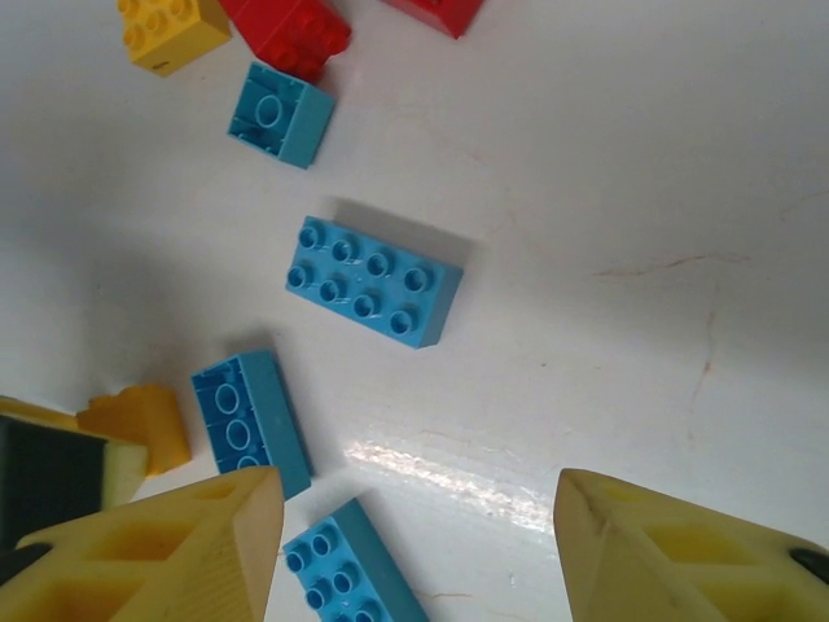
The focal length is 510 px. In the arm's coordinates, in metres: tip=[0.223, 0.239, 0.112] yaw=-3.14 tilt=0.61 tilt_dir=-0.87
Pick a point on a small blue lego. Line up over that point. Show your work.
Small blue lego: at (283, 113)
Spot straight below the gripper: (531, 402)
Error right in the image ≈ -0.095 m
Error up in the image ≈ 0.110 m
Image right, in the arm's axes = (cos(yaw), sin(yaw)) = (cos(-3.14), sin(-3.14)) = (-1.000, -0.002)
Image up, in the arm's axes = (-sin(yaw), cos(yaw)) = (0.002, -1.000)
Move = error right × image right + error up × image up = -0.095 × (-1.000, -0.002) + 0.110 × (0.002, -1.000) = (0.095, -0.110) m
Goal = tip + move = (0.223, 0.239) + (0.095, -0.110) = (0.318, 0.129) m
Length of the move = √(0.095² + (-0.110)²) = 0.145 m
Lined up already (within 0.02 m)? 0.145 ≥ 0.02, so no
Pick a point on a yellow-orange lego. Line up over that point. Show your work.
Yellow-orange lego: at (169, 33)
Spot straight below the gripper: (531, 402)
Error right in the image ≈ -0.162 m
Error up in the image ≈ 0.157 m
Image right, in the arm's axes = (cos(yaw), sin(yaw)) = (cos(-3.14), sin(-3.14)) = (-1.000, -0.002)
Image up, in the arm's axes = (-sin(yaw), cos(yaw)) = (0.002, -1.000)
Move = error right × image right + error up × image up = -0.162 × (-1.000, -0.002) + 0.157 × (0.002, -1.000) = (0.162, -0.157) m
Goal = tip + move = (0.223, 0.239) + (0.162, -0.157) = (0.385, 0.082) m
Length of the move = √(0.162² + (-0.157)²) = 0.226 m
Lined up already (within 0.02 m)? 0.226 ≥ 0.02, so no
